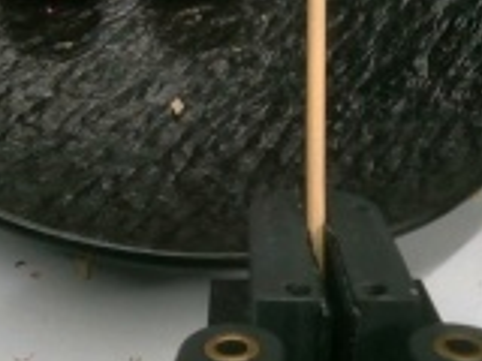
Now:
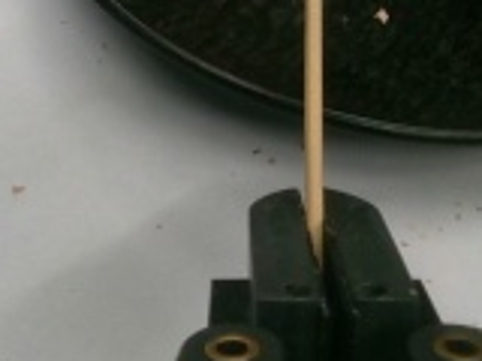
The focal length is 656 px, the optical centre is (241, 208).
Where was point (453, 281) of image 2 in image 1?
out of view
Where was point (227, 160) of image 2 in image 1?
out of view
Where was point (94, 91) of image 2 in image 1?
out of view
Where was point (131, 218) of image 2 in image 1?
out of view
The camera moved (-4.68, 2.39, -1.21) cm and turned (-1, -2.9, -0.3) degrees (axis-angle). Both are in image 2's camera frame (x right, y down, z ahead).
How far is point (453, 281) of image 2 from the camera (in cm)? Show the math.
Same point in image 1: out of view, so can't triangulate
Estimated depth: about 15.0 cm
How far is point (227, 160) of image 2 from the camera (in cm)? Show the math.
Same point in image 1: out of view, so can't triangulate
Estimated depth: about 16.2 cm
